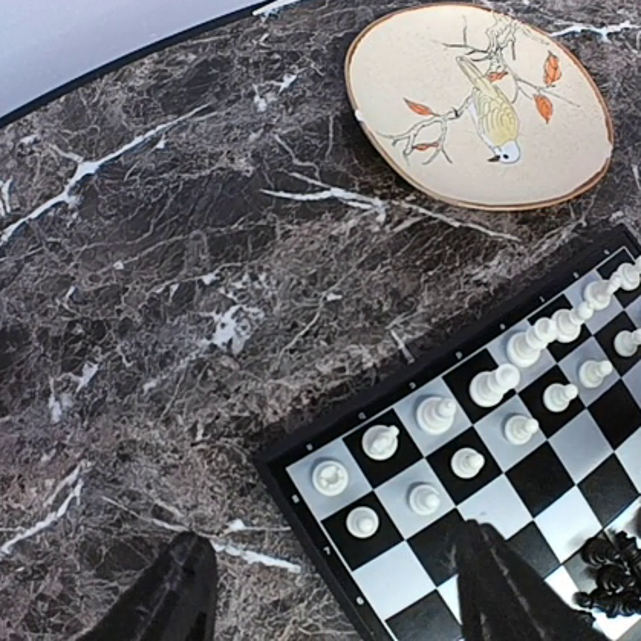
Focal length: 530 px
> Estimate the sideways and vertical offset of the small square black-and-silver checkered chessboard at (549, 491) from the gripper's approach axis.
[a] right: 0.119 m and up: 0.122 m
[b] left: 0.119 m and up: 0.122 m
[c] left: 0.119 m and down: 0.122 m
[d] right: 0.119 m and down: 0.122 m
d
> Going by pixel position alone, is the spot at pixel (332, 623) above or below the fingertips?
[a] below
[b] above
a
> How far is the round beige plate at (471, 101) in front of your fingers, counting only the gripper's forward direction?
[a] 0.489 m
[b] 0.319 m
b
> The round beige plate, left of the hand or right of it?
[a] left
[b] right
b
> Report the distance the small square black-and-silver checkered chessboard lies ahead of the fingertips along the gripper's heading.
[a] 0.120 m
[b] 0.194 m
a
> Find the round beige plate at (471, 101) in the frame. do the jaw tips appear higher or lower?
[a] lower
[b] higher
a
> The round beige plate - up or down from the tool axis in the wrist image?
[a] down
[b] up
b
